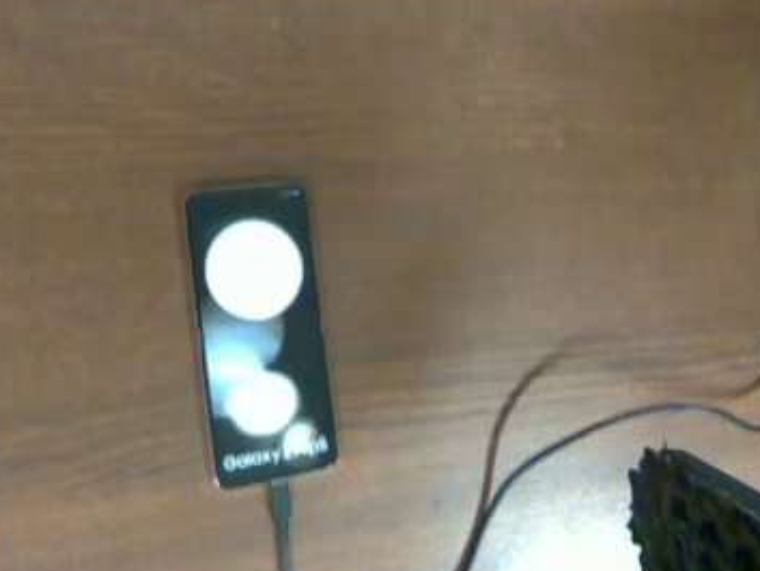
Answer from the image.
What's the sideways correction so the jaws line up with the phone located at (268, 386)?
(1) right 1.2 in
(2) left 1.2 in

2

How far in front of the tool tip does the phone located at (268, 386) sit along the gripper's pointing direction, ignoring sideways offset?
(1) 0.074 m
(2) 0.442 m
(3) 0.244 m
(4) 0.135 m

3

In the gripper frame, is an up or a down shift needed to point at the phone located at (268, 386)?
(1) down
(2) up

1

